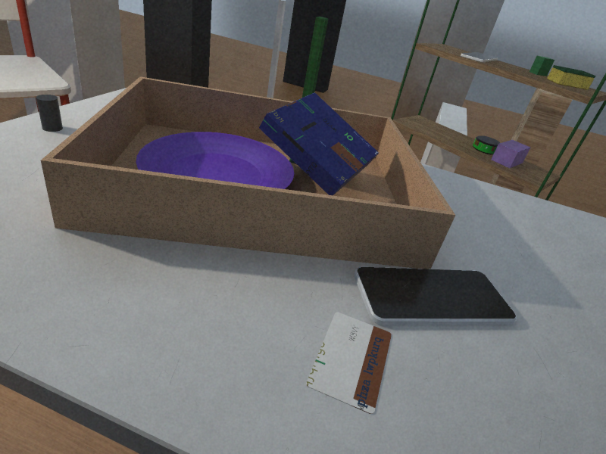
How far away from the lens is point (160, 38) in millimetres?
1739

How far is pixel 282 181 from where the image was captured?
1.712 feet

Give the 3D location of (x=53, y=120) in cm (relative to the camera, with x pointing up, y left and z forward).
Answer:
(15.1, 35.3, 55.9)

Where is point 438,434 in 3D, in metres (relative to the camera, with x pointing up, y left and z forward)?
(-0.150, -0.098, 0.285)

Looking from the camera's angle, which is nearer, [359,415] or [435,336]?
[359,415]

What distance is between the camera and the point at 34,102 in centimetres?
204.4

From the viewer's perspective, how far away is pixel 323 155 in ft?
1.544

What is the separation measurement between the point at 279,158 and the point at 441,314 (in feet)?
1.045

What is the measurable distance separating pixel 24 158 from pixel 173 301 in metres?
0.317

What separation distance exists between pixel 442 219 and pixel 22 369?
380 mm

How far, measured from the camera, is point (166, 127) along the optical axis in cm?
64.1

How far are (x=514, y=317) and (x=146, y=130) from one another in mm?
562

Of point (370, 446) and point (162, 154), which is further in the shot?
point (162, 154)

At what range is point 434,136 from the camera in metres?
1.371

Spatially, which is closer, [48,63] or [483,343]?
[483,343]

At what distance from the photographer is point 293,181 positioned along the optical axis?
1.849 feet

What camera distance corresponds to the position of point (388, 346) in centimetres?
34.4
